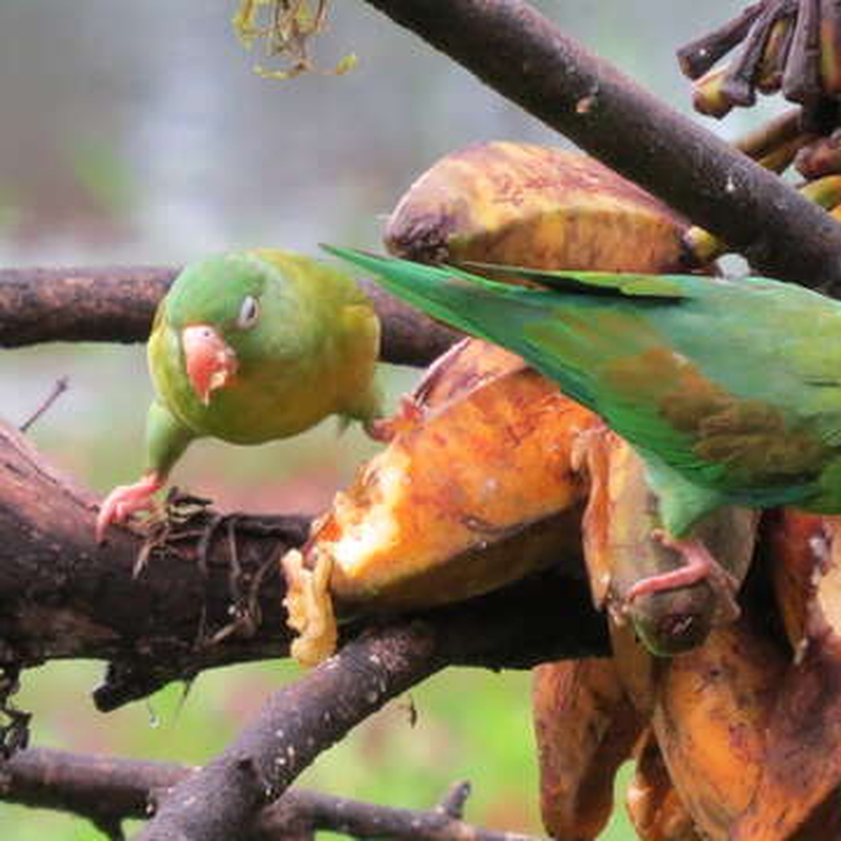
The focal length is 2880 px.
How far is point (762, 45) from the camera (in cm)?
76.3
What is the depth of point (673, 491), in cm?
66.2
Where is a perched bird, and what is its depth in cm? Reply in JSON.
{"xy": [734, 388], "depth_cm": 69.7}
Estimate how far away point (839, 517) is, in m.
0.701
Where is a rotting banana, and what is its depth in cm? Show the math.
Location: (536, 213)
Opposite edges: (400, 202), (687, 227)
Span in the image = √((687 - 400)² + (227 - 202)²) = 288 px
Actual span ≈ 7.1 cm
Depth = focal length · actual span / span in the image = 2880 · 7.1 / 288 = 71.0 cm
